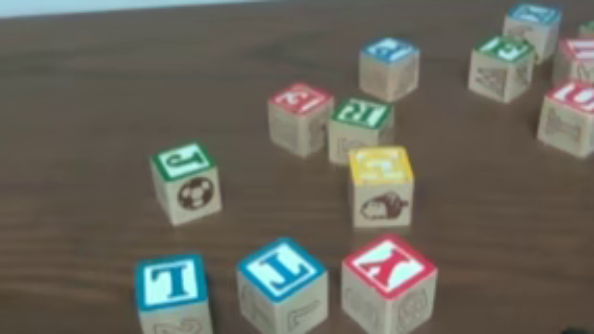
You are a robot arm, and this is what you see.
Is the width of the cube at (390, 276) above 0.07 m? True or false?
False.

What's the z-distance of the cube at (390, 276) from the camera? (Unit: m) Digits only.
0.287

